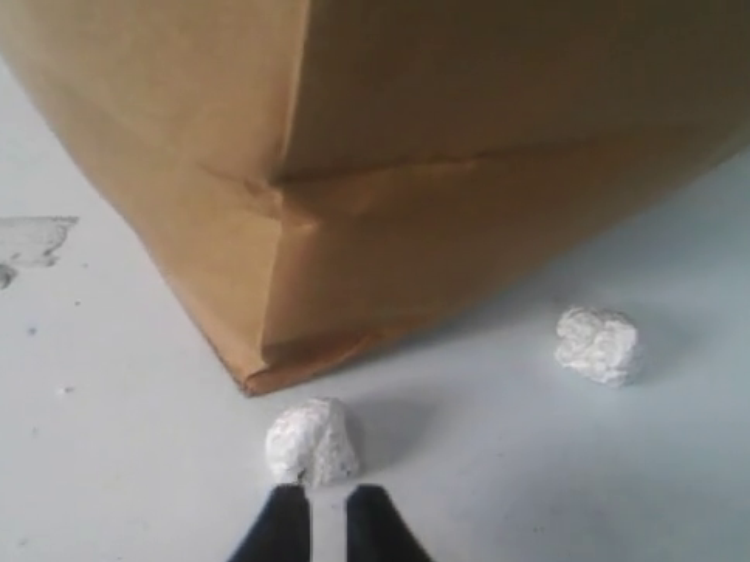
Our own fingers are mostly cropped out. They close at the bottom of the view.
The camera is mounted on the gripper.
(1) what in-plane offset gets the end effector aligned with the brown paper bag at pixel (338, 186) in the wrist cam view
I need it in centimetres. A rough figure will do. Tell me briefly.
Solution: About 0 centimeters to the right and 5 centimeters up.
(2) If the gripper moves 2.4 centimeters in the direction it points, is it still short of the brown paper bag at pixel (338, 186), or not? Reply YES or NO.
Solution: NO.
